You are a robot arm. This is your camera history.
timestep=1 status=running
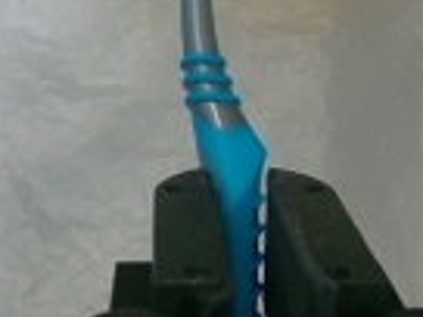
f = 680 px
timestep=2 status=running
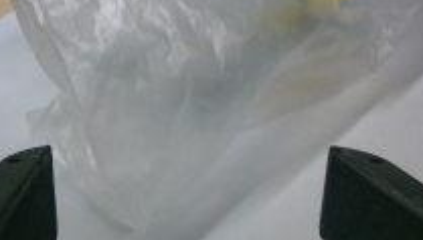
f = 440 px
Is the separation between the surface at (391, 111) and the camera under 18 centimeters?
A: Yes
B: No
B
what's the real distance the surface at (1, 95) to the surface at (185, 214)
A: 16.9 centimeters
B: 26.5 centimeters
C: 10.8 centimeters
A
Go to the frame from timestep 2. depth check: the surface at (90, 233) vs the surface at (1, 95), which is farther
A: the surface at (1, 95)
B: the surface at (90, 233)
A
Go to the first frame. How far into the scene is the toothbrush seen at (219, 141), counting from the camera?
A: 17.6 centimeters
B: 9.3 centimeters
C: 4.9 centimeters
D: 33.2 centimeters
B
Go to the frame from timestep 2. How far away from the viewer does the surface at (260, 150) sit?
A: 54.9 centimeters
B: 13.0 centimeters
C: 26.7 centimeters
C
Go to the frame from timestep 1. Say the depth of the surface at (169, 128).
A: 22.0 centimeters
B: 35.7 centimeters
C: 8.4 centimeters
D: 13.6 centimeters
A
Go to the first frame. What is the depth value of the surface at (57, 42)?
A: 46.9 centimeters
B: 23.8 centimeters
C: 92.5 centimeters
B
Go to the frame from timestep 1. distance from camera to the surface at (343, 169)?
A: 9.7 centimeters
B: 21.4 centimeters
B
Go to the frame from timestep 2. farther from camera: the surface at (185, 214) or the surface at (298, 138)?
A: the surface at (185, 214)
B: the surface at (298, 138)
B
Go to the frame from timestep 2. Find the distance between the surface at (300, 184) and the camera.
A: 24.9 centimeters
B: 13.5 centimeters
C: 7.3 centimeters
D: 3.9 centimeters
A
